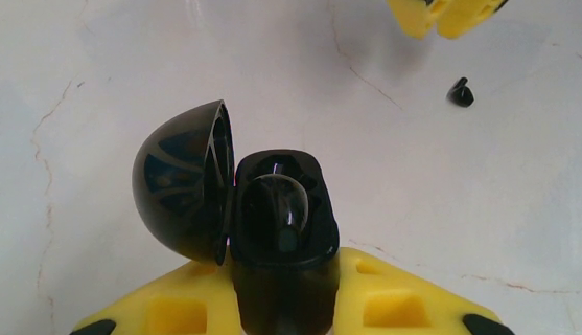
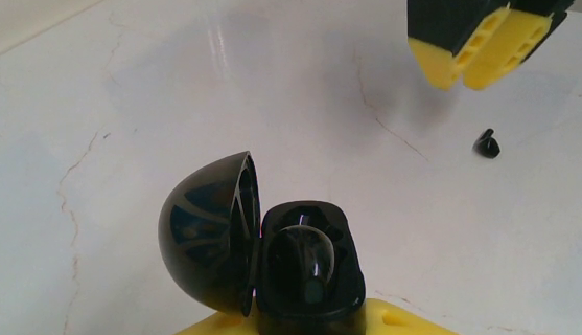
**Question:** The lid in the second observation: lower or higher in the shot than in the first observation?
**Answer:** lower

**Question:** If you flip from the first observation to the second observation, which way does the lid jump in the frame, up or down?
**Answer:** down

